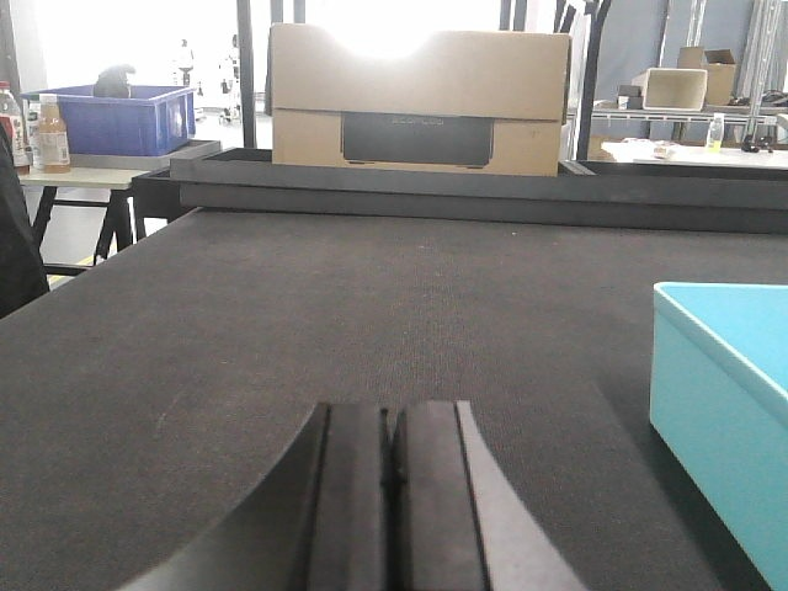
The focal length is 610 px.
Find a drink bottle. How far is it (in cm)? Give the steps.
Location: (53, 134)
Edges: (46, 94), (55, 171)
Size in the image = √((55 − 46)² + (171 − 94)²) = 78 px
Actual size ≈ 20.3 cm
Depth = focal length × actual size / size in the image = 610 × 20.3 / 78 = 158.8 cm
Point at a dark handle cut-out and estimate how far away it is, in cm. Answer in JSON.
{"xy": [419, 140], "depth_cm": 102.5}
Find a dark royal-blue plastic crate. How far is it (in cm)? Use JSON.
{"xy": [117, 117], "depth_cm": 162.1}
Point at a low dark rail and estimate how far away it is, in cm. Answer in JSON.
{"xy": [493, 190], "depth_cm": 101.2}
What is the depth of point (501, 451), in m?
0.405
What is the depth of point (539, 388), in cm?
48.8
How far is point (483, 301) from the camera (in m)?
0.670
